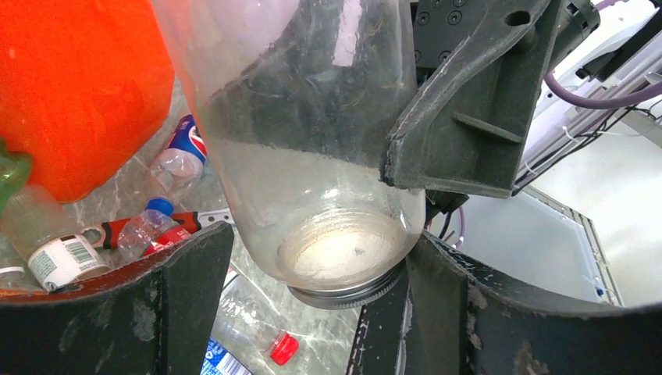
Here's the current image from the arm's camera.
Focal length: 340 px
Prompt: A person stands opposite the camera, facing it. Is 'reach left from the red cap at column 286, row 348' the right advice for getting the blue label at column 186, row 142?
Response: No.

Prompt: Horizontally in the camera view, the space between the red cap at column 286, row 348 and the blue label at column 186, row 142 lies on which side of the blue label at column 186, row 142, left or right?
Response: Right.

